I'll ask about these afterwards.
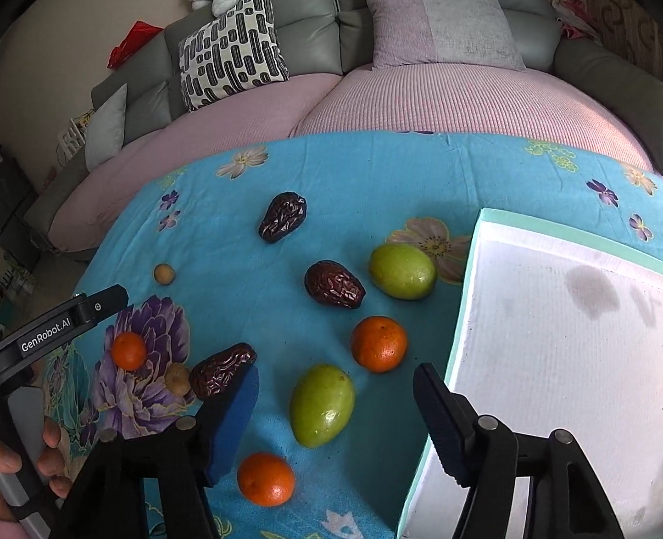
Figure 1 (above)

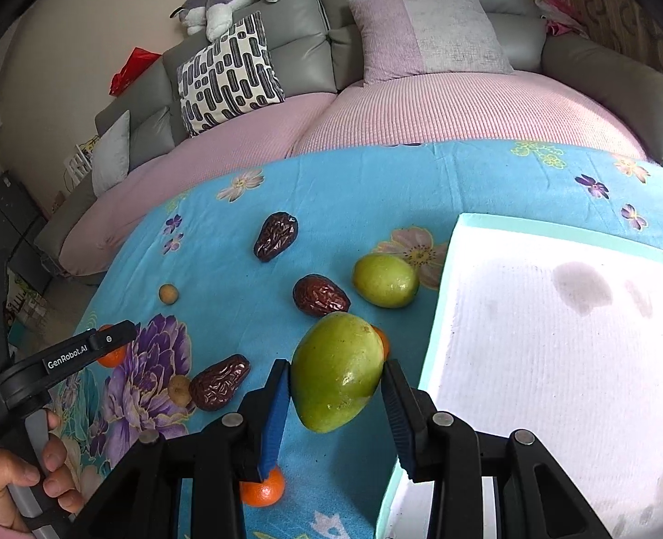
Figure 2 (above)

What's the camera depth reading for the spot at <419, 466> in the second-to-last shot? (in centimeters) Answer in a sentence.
The camera depth at the spot at <419, 466> in the second-to-last shot is 10.7 cm.

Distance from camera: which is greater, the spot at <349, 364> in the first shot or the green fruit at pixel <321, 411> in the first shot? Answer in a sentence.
Measured from the camera, the farther of the spot at <349, 364> in the first shot and the green fruit at pixel <321, 411> in the first shot is the spot at <349, 364> in the first shot.

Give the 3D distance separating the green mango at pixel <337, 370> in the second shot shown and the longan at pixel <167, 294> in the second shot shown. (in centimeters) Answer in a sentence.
The segment joining the green mango at pixel <337, 370> in the second shot shown and the longan at pixel <167, 294> in the second shot shown has a length of 27.2 cm.

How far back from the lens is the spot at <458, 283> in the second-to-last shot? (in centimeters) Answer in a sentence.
The spot at <458, 283> in the second-to-last shot is at a depth of 19.7 cm.

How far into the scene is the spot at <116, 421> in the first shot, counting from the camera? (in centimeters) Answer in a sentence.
Along the camera's viewing axis, the spot at <116, 421> in the first shot is 18.6 cm out.

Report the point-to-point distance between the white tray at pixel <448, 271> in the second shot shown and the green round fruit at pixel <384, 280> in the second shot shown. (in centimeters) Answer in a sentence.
The estimated distance from the green round fruit at pixel <384, 280> in the second shot shown to the white tray at pixel <448, 271> in the second shot shown is 4.4 cm.

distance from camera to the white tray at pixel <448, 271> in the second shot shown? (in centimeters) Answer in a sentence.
The estimated depth of the white tray at pixel <448, 271> in the second shot shown from the camera is 17.4 cm.

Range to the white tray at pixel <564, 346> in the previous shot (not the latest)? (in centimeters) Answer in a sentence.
The distance between the camera and the white tray at pixel <564, 346> in the previous shot (not the latest) comes out to 14.0 cm.

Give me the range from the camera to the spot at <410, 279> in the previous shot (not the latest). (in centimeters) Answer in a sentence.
As far as I can tell, the spot at <410, 279> in the previous shot (not the latest) is 18.3 cm from the camera.

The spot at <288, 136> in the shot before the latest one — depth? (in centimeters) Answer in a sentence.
From the lens, the spot at <288, 136> in the shot before the latest one is about 50.9 cm away.

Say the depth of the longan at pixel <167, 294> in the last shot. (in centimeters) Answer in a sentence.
The photo places the longan at pixel <167, 294> in the last shot at a depth of 29.0 cm.

